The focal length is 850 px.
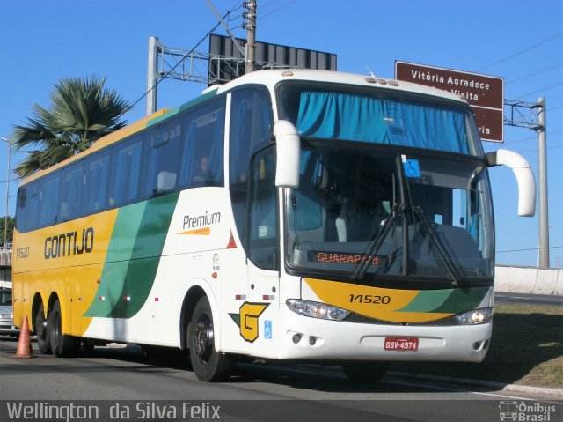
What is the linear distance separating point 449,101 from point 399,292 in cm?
281

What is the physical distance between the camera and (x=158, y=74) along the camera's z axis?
28.5 metres

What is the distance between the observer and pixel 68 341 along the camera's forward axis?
58.3 feet

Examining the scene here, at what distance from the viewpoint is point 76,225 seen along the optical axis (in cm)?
1706

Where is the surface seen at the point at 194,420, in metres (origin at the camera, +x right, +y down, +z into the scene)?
(-0.81, 1.97, 7.95)

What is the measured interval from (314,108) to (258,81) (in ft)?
2.79

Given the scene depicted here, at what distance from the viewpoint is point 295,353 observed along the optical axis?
30.8ft

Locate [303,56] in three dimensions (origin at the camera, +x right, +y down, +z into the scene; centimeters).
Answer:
(99, -710, 3906)

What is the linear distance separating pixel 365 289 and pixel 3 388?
184 inches

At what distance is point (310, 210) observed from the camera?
962cm

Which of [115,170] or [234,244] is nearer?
[234,244]

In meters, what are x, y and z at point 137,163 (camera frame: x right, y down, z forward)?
(-2.43, -0.80, 14.30)

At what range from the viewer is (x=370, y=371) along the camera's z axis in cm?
1203

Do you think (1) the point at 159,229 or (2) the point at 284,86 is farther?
(1) the point at 159,229

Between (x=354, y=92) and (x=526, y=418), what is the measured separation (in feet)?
14.3

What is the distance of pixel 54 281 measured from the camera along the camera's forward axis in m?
18.6

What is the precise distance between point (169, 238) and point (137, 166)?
2.13 metres

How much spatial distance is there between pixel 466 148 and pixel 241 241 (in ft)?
10.1

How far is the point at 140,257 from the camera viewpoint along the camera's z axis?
13.8 metres

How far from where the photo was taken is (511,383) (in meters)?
11.4

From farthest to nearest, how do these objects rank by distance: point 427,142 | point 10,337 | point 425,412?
point 10,337 > point 427,142 > point 425,412

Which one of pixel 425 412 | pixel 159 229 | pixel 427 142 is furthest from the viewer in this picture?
pixel 159 229

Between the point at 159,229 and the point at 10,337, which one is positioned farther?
the point at 10,337
